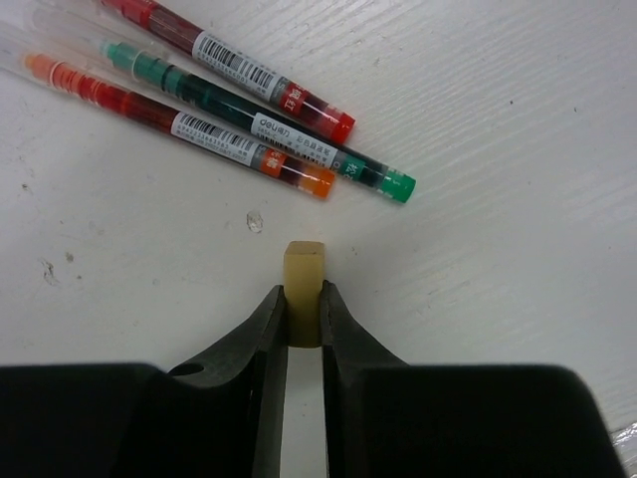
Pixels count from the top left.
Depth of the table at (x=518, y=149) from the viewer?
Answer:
That's 13.4cm.
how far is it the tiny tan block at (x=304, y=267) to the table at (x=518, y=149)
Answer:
Approximately 8.4cm.
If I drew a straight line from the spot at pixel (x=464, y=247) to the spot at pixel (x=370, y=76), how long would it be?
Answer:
approx 6.9cm
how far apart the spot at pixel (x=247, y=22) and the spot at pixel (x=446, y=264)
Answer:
I'd say 11.0cm.
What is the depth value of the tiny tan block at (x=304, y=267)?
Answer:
13.0cm or so.
